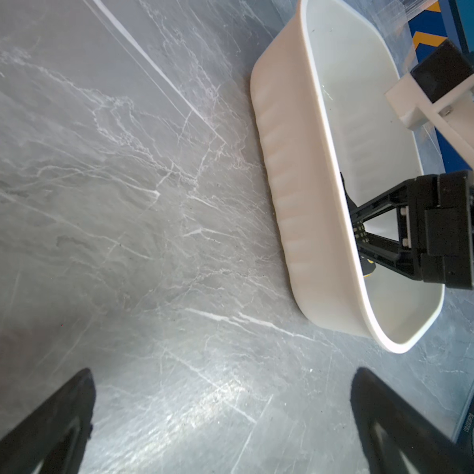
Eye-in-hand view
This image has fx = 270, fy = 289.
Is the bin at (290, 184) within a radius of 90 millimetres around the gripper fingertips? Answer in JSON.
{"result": false}

